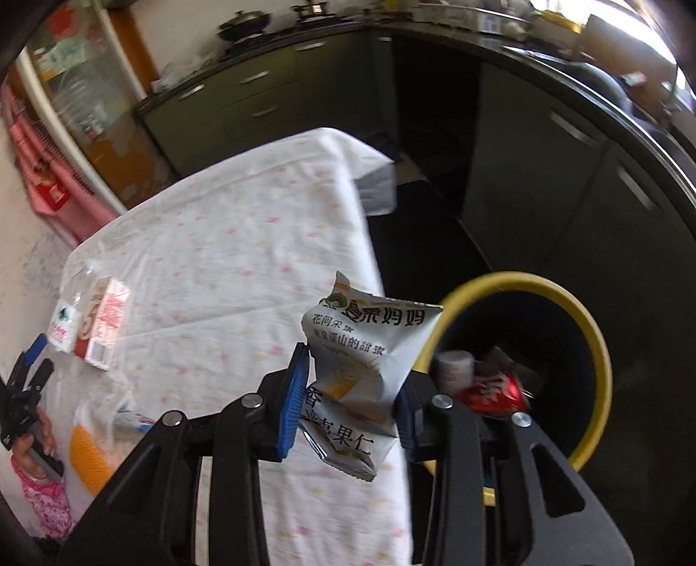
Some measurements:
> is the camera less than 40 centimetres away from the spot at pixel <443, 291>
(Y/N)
N
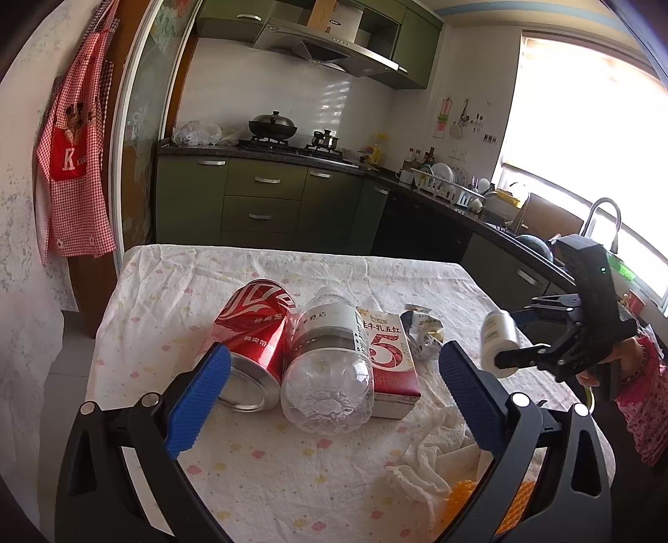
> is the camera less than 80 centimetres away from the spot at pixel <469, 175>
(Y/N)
N
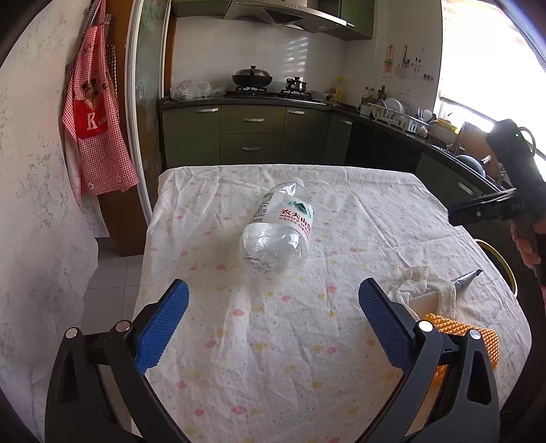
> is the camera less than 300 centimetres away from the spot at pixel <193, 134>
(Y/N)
Y
